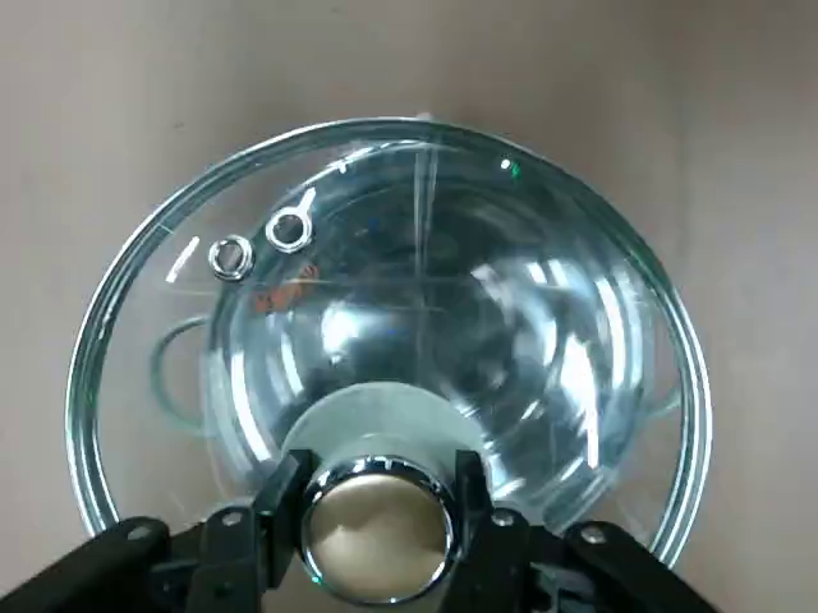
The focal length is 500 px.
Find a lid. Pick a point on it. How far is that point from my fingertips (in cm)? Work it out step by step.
Where the fingertips would meet: at (385, 474), depth ≈ 15.6 cm
Lid: at (416, 256), depth ≈ 24.4 cm
Forward = object depth − fingertip depth = 24.4 − 15.6 = 8.8 cm
Right of the fingertips ≈ 1.1 cm
Down from the fingertips ≈ -7.9 cm
Straight-line distance = √(forward² + right² + down²) = √(8.8² + 1.1² + (-7.9)²) = 11.9 cm
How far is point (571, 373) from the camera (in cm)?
22.4
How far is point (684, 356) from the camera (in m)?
0.188
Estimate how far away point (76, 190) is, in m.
0.365
